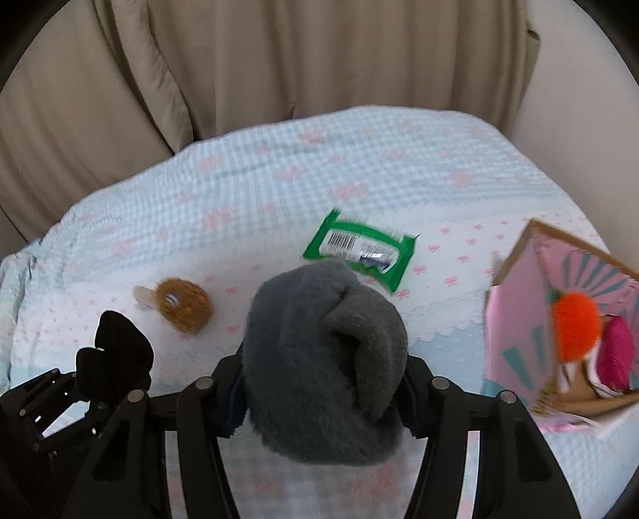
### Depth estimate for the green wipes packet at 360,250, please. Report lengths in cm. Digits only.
22.5

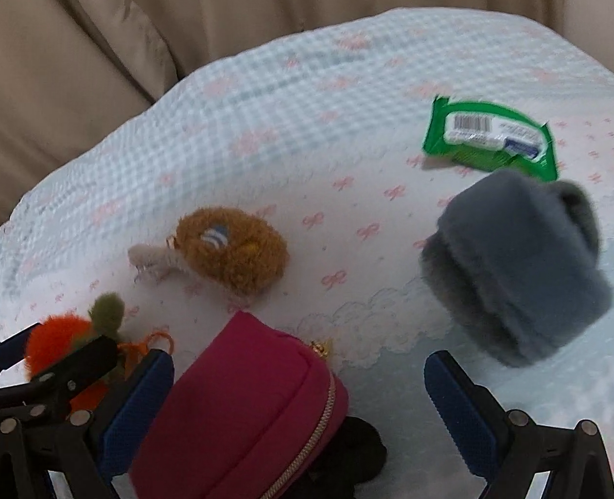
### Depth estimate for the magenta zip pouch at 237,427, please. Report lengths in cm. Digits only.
9.2

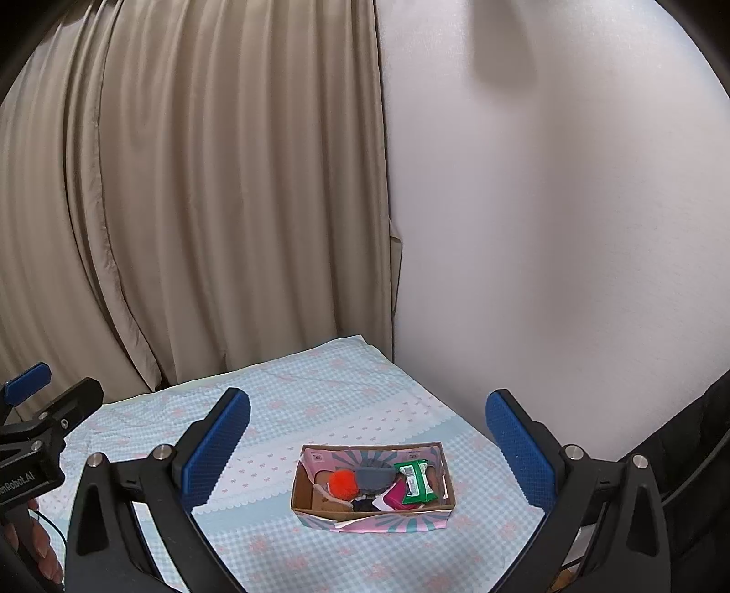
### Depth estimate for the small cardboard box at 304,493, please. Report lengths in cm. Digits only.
45.7

